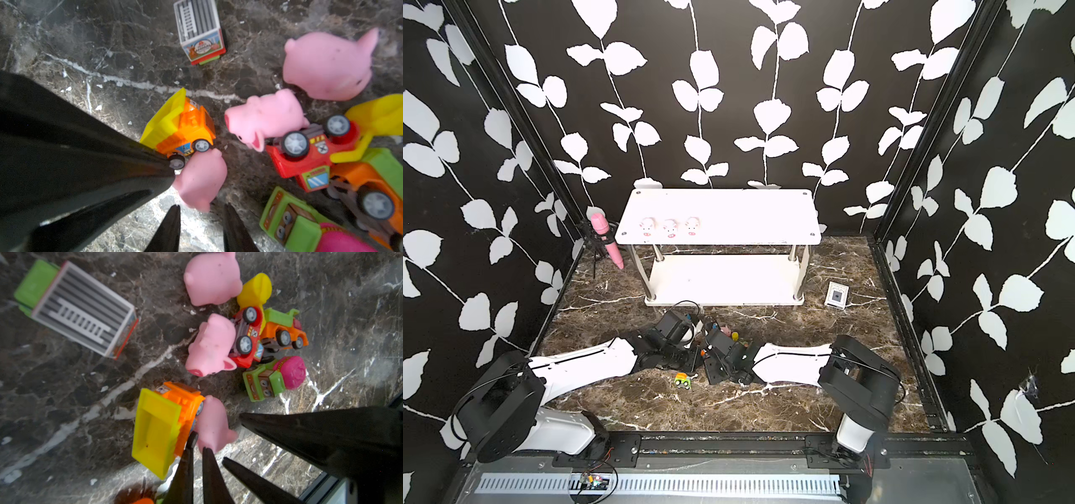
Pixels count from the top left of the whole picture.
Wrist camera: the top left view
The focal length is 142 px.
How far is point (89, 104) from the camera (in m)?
0.16
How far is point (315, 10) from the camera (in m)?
0.10
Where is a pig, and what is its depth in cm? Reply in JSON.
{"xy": [199, 177], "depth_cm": 9.6}
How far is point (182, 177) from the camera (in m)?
0.10
